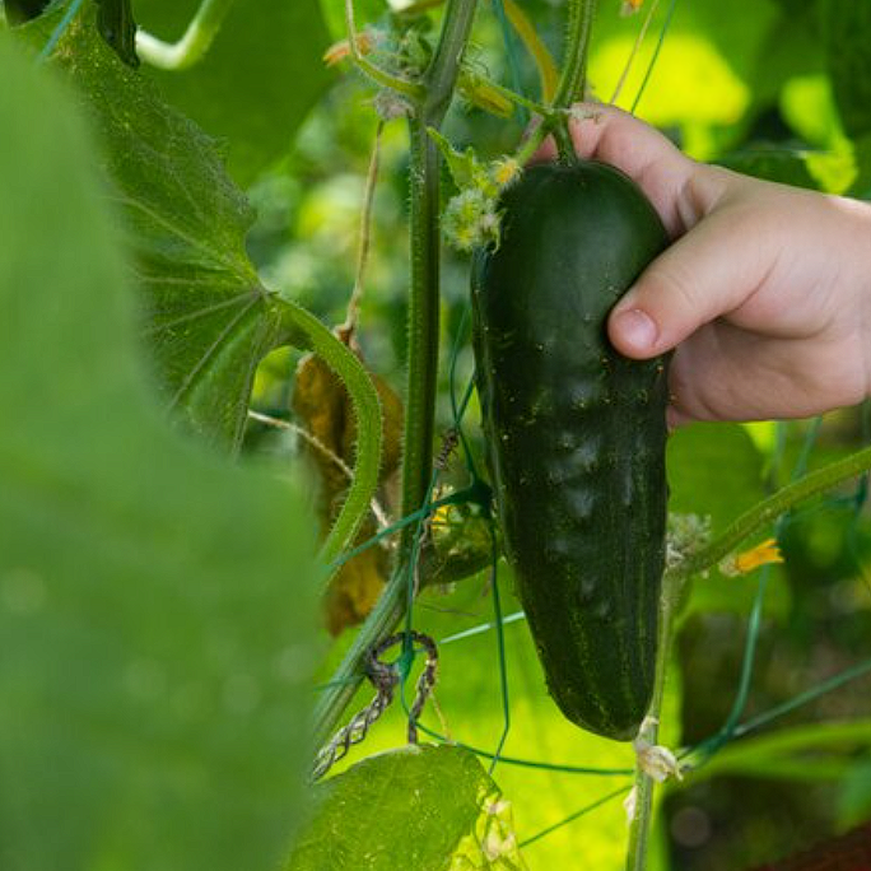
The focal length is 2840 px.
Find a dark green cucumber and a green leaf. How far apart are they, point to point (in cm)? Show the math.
Dark green cucumber: pixel (576, 433), depth ≈ 58.7 cm
Green leaf: pixel (180, 241), depth ≈ 60.8 cm
Difference in the image plane ≈ 9.5 cm
Depth difference = 60.8 − 58.7 = 2.1 cm
Total distance = √(difference in the image plane² + depth difference²) = √(9.5² + 2.1²) = 9.7 cm
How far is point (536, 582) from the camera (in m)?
0.602
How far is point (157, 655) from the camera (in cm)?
38.5
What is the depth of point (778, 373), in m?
0.676
